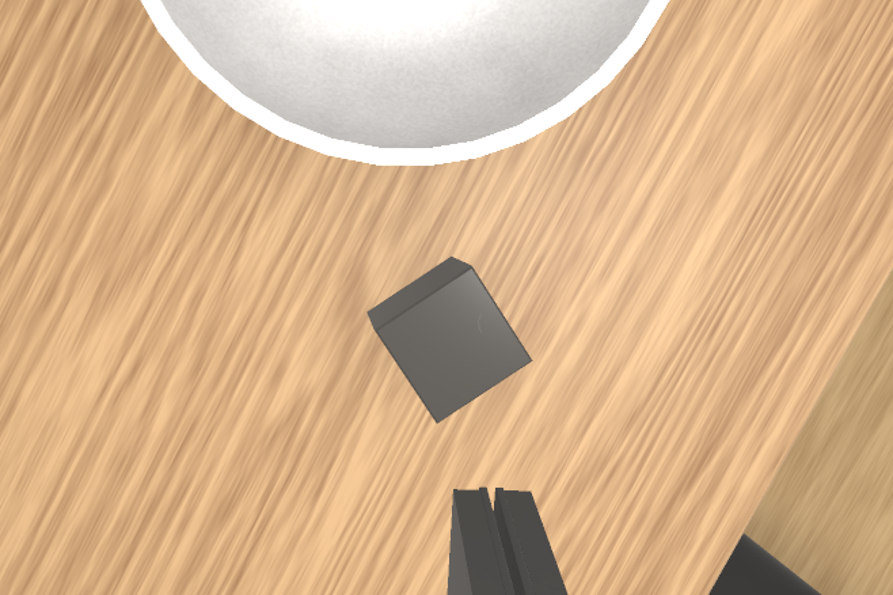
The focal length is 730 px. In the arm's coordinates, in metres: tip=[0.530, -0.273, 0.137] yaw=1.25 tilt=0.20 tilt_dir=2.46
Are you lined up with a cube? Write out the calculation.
Cube: at (448, 337)
Going straight down, the gripper lands at: (409, 384)
Offset right in the image ≈ 0.003 m
Offset up in the image ≈ 0.015 m
Image right, in the arm's axes = (cos(yaw), sin(yaw)) = (cos(1.25), sin(1.25)) = (0.315, 0.949)
Image up, in the arm's axes = (-sin(yaw), cos(yaw)) = (-0.949, 0.315)
Move = offset right × image right + offset up × image up = 0.003 × (0.315, 0.949) + 0.015 × (-0.949, 0.315) = (-0.013, 0.008) m
Goal = tip + move = (0.530, -0.273) + (-0.013, 0.008) = (0.517, -0.265) m
Distance to move = √((-0.013)² + 0.008²) = 0.015 m
Lined up (within 0.02 m)? 0.015 < 0.02, so yes
